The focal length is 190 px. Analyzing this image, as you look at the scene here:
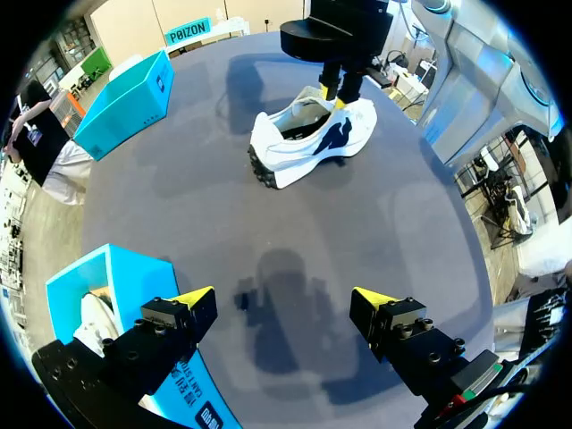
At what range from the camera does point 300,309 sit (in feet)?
0.824

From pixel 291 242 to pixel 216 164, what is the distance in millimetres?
203

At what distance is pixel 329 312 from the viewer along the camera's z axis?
249 mm

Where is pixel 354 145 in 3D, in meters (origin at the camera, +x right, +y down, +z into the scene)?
(0.130, -0.138, 0.317)

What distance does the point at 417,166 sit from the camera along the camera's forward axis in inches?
13.23

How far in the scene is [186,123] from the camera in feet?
1.244

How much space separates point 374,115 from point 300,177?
0.203 m

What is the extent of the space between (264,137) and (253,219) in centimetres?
12.8

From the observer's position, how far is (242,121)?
0.372 metres

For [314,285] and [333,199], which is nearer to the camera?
[314,285]

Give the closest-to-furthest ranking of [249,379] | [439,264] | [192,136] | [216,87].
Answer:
[249,379]
[439,264]
[192,136]
[216,87]

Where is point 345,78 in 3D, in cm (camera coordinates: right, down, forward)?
(7.8, -18.1, 18.4)

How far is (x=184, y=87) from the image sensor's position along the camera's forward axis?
44.9cm

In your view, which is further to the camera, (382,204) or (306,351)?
(382,204)

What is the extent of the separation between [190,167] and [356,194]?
1.040 ft

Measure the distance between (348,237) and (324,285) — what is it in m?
0.084

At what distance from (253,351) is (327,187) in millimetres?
292

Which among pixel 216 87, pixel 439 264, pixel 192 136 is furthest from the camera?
pixel 216 87

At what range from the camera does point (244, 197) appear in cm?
30.9

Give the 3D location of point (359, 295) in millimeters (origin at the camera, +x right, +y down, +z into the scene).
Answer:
(44, 45, 98)

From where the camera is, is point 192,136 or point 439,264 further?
point 192,136

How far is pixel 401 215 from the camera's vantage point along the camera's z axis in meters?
0.298

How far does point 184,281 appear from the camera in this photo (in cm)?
26.2
